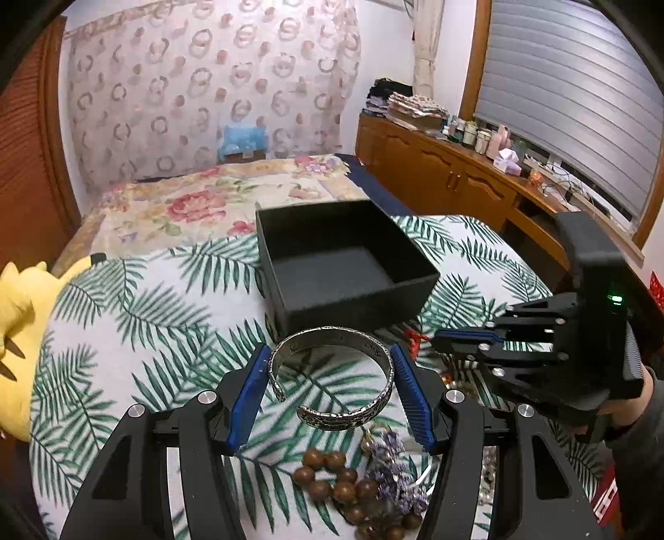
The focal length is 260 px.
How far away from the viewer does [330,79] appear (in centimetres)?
152.0

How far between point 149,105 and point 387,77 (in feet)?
6.247

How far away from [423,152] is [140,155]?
2018 millimetres

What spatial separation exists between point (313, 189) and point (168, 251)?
886 millimetres

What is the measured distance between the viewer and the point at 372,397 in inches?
6.95

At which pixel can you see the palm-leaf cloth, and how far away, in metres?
(145,316), 0.196 metres

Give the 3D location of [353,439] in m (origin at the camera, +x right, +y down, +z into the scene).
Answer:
(0.015, 0.108, 0.152)

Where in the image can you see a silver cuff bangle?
(332,376)

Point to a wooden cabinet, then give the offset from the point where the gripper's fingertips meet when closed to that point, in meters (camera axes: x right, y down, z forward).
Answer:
(448, 175), offset (0.678, -0.657, 1.141)

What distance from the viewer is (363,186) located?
1.147m

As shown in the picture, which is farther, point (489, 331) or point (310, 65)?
point (310, 65)

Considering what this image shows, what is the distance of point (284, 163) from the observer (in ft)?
4.079

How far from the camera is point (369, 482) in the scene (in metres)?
0.116

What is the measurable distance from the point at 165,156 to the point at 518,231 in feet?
7.812

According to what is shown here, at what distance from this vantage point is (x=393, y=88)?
1.524m

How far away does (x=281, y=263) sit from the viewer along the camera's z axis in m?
0.265

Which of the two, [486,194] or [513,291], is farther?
[486,194]

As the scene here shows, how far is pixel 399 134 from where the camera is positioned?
5.046 ft

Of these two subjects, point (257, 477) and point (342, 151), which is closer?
point (257, 477)

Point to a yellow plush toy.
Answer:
(21, 332)

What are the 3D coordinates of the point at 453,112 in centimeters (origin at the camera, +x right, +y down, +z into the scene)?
(92.1, -128.0, 144.7)

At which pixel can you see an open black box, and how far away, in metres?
[345, 266], 0.273 metres
